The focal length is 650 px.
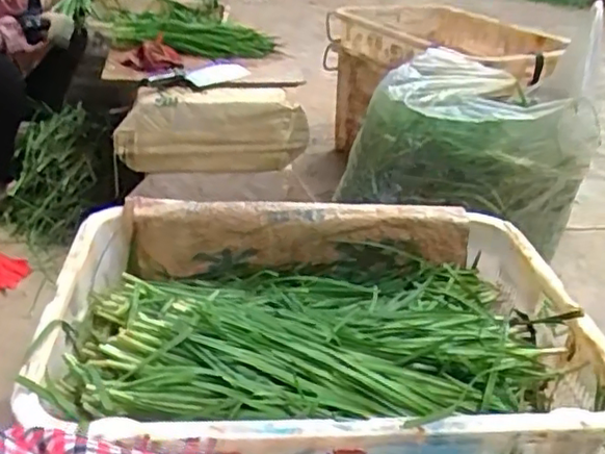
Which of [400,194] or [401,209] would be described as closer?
[401,209]

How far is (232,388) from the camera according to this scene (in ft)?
2.266

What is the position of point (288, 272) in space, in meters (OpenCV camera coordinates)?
(-0.023, 0.073, 1.048)

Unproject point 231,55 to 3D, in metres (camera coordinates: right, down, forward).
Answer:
(-0.208, -0.499, 1.884)

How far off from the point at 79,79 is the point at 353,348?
1801 mm

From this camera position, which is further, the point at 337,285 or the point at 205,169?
the point at 205,169

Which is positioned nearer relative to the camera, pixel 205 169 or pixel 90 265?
pixel 90 265

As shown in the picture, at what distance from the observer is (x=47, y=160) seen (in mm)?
1787

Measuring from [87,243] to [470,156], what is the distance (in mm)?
728

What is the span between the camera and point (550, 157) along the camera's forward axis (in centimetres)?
122.4

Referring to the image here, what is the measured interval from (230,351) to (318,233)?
0.367 metres

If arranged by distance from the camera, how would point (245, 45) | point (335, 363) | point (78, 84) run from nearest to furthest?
1. point (335, 363)
2. point (245, 45)
3. point (78, 84)

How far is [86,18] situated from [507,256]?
1.716 meters

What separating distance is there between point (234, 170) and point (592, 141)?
806 millimetres

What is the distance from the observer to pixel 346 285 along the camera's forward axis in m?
1.003

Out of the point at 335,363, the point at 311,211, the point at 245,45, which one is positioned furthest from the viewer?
the point at 245,45

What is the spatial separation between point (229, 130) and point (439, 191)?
1.826 feet

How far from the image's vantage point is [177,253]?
1055 mm

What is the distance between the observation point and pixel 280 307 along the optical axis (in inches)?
37.09

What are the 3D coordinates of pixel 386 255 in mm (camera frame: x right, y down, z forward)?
(138, 47, 1068)

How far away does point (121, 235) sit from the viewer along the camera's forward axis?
3.297 feet

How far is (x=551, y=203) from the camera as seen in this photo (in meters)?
1.300

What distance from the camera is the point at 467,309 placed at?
0.965m
